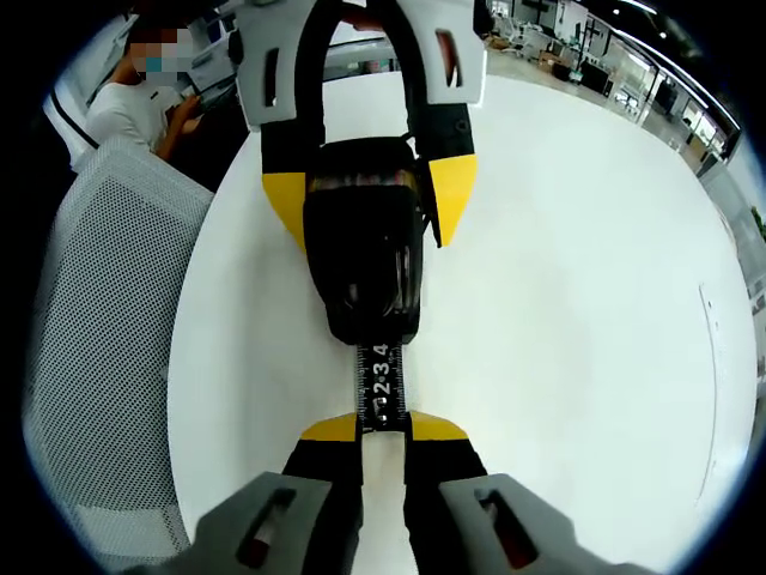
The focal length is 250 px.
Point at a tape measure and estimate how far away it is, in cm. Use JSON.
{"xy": [381, 412], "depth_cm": 11.5}
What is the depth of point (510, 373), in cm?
12.7
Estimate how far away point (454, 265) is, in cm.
15.6
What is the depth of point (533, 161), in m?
0.193
